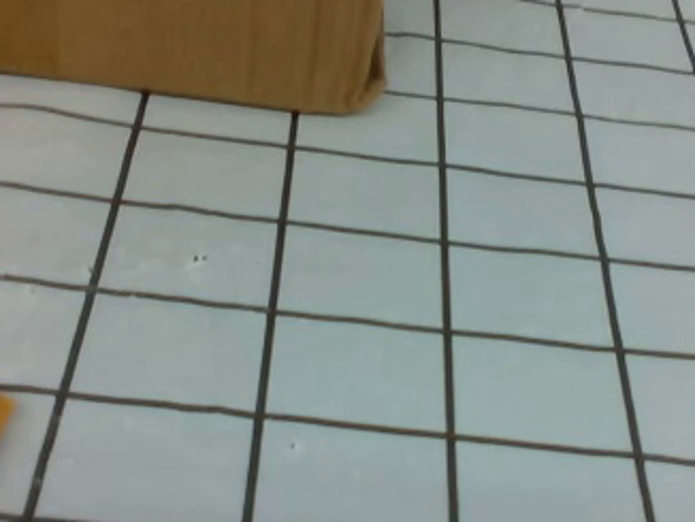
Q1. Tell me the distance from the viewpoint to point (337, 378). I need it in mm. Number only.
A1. 335

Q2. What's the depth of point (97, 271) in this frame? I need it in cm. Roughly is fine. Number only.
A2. 36

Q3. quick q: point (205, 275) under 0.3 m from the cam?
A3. No.

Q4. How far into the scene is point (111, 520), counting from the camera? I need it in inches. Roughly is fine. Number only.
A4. 11

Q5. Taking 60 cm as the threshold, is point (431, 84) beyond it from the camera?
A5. No.

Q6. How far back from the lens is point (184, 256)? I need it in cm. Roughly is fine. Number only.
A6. 37

